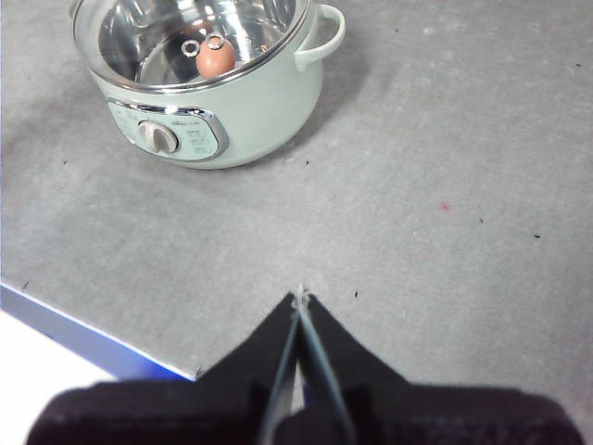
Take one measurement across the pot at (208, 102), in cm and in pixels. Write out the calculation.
Actual size ~ 22.7 cm
Opposite edges: (97, 84), (321, 84)
Size in pixels = 321 - 97 = 224 px
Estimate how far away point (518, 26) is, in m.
0.54
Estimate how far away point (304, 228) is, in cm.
43.8
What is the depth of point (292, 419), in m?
0.09
